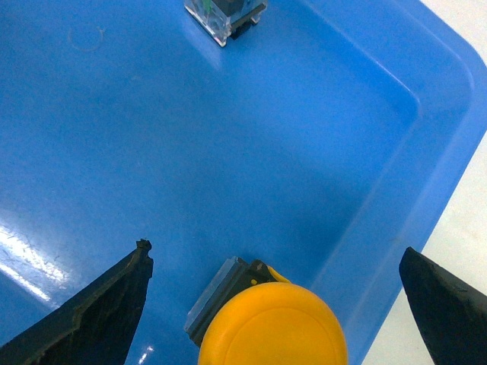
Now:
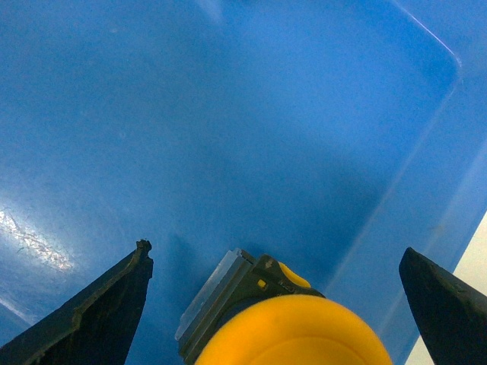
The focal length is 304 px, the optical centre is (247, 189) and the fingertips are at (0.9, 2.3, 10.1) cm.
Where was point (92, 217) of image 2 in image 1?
[115, 230]
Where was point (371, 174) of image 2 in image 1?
[351, 191]
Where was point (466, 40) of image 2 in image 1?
[425, 85]
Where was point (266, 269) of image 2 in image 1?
[257, 271]
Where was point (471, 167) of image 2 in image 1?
[425, 188]
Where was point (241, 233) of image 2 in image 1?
[238, 243]
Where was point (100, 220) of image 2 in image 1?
[122, 234]
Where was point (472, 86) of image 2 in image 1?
[430, 120]
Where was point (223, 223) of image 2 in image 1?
[224, 234]
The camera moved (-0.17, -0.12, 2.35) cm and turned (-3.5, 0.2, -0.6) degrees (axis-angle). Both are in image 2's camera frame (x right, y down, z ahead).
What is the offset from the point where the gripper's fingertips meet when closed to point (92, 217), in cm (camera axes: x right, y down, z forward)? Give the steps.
Same point in image 1: (115, 230)
Lens distortion: small
Corrected for the turn = (115, 230) rotated by (3.5, -0.2, 0.6) degrees = (114, 210)
Shift in x = 114 - 92 = 22 px
Pixels from centre = 114 - 247 = -133 px
Depth = (focal length * move right - pixels from centre * move ahead) / shift = (304 * (-0.17) - (-133) * 2.35) / 22 = (-51.68 - (-312.55)) / 22 = 260.87 / 22 = 11.9 cm
Right of the camera = (x - centre x) * depth / focal length = (92 - 247) * 11.9 / 304 = -6.1 cm
Down from the camera = (y - centre y) * depth / focal length = (217 - 189) * 11.9 / 304 = 1.1 cm
From the fingertips = (right, down, depth) - fingertips = (-6.1, 1.1, 11.9) - (0.9, 2.3, 10.1) = (-7.0, -1.2, 1.8) cm
Between the fingers? no
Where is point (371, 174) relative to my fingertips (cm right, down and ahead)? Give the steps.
Same point in image 1: (351, 191)
Lens distortion: small
Corrected for the turn = (351, 191) rotated by (3.5, -0.2, 0.6) degrees = (350, 174)
Shift in x = 350 - 371 = -21 px
Pixels from centre = 350 - 247 = 103 px
Depth = (focal length * move right - pixels from centre * move ahead) / shift = (304 * (-0.17) - 103 * 2.35) / (-21) = (-51.68 - 242.05) / (-21) = -293.73 / (-21) = 14.0 cm
Right of the camera = (x - centre x) * depth / focal length = (371 - 247) * 14.0 / 304 = 5.7 cm
Down from the camera = (y - centre y) * depth / focal length = (174 - 189) * 14.0 / 304 = -0.7 cm
From the fingertips = (right, down, depth) - fingertips = (5.7, -0.7, 14.0) - (0.9, 2.3, 10.1) = (4.8, -3.0, 3.9) cm
Between the fingers? no
